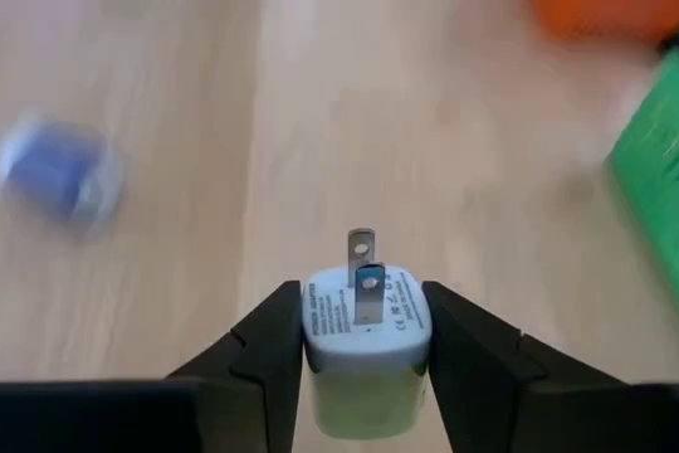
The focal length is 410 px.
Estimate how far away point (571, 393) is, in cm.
5.0
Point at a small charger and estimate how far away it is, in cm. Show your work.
Location: (365, 306)
Edge pixels: (306, 341), (431, 325)
Apparent span = √((431 - 306)² + (341 - 325)²) = 126 px
Real span ≈ 2.7 cm
Distance = focal length × real span / apparent span = 410 × 2.7 / 126 = 8.8 cm
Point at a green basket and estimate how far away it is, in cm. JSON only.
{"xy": [667, 151], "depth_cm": 18.9}
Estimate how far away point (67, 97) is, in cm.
21.1
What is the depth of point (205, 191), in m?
0.192
